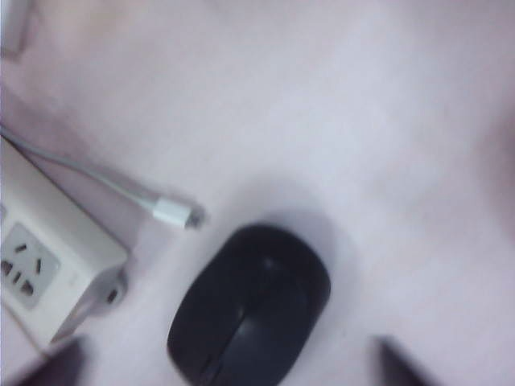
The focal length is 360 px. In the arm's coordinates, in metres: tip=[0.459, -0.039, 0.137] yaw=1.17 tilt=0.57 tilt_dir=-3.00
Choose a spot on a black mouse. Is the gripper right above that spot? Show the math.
Black mouse: pixel (250, 310)
Spot straight below the gripper: (293, 276)
Gap right in the picture: about -0.018 m
Gap up in the picture: about -0.015 m
Picture right, in the arm's axes = (cos(yaw), sin(yaw)) = (cos(1.17), sin(1.17)) = (0.390, 0.921)
Picture up, in the arm's axes = (-sin(yaw), cos(yaw)) = (-0.921, 0.390)
Move = gap right * picture right + gap up * picture up = -0.018 * (0.390, 0.921) + (-0.015) * (-0.921, 0.390) = (0.007, -0.022) m
Goal = tip + move = (0.459, -0.039) + (0.007, -0.022) = (0.466, -0.061) m
Distance to move = sqrt(0.007^2 + (-0.022)^2) = 0.023 m
Lined up (within 0.02 m)? 0.023 >= 0.02, so no
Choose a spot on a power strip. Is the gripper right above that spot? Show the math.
Power strip: pixel (39, 274)
Spot straight below the gripper: (293, 276)
Gap right in the picture: about -0.132 m
Gap up in the picture: about -0.008 m
Picture right, in the arm's axes = (cos(yaw), sin(yaw)) = (cos(1.17), sin(1.17)) = (0.390, 0.921)
Picture up, in the arm's axes = (-sin(yaw), cos(yaw)) = (-0.921, 0.390)
Move = gap right * picture right + gap up * picture up = -0.132 * (0.390, 0.921) + (-0.008) * (-0.921, 0.390) = (-0.044, -0.125) m
Goal = tip + move = (0.459, -0.039) + (-0.044, -0.125) = (0.415, -0.164) m
Distance to move = sqrt((-0.044)^2 + (-0.125)^2) = 0.133 m
Lined up (within 0.02 m)? 0.133 >= 0.02, so no
